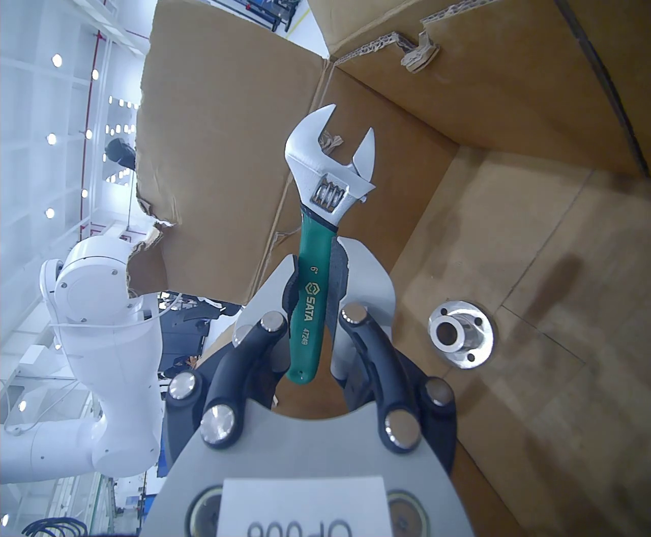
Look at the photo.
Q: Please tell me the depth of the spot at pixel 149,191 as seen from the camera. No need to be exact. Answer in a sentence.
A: The camera is separated from the spot at pixel 149,191 by 20 cm.
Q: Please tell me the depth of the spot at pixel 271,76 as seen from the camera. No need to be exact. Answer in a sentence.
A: The camera is separated from the spot at pixel 271,76 by 17 cm.
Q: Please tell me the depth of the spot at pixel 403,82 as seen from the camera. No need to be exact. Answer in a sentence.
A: The camera is separated from the spot at pixel 403,82 by 15 cm.
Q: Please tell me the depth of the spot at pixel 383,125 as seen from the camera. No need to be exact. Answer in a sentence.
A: The camera is separated from the spot at pixel 383,125 by 20 cm.
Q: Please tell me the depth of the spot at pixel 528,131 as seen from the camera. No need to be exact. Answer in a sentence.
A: The camera is separated from the spot at pixel 528,131 by 14 cm.
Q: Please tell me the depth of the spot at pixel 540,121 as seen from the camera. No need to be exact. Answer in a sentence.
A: The camera is separated from the spot at pixel 540,121 by 12 cm.
